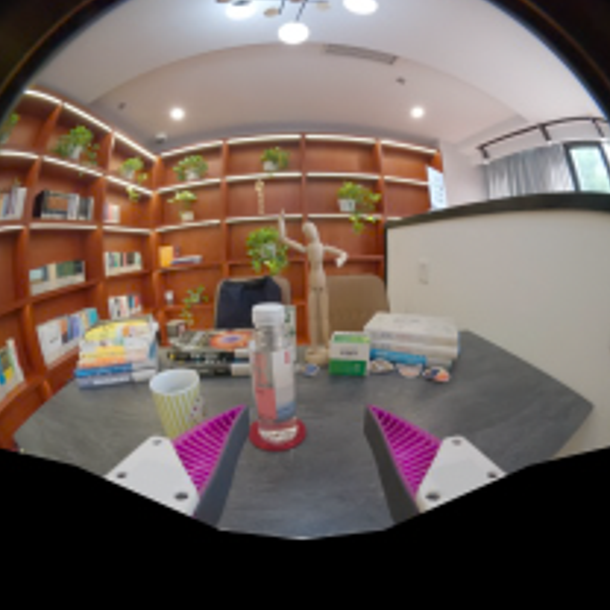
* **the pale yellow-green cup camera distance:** 0.294 metres
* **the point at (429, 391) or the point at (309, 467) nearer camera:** the point at (309, 467)
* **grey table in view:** Y
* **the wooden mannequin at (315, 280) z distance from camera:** 0.581 metres
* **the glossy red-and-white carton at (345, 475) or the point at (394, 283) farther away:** no glossy red-and-white carton visible
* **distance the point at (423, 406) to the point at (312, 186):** 2.524 metres
